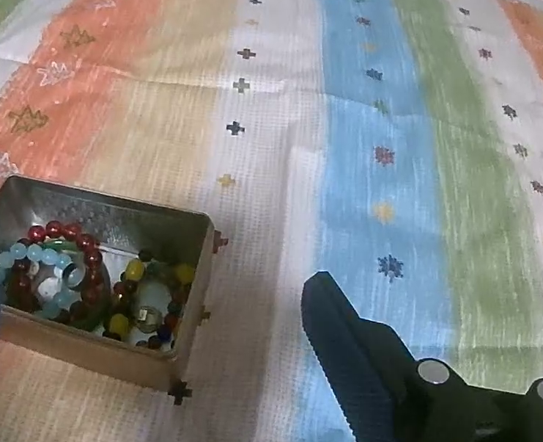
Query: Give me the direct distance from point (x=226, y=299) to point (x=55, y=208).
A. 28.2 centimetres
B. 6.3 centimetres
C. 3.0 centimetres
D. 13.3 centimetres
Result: D
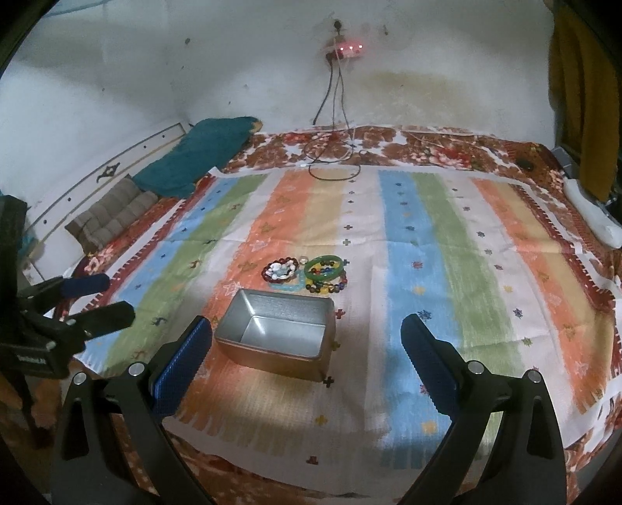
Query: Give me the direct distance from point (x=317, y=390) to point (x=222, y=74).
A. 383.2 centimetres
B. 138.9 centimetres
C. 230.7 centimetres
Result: B
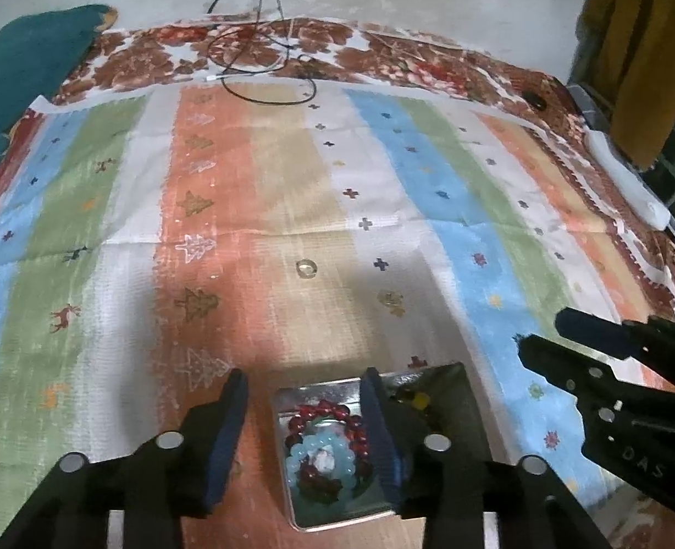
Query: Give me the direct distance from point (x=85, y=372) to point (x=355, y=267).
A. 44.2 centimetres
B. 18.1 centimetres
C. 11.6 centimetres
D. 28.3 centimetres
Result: D
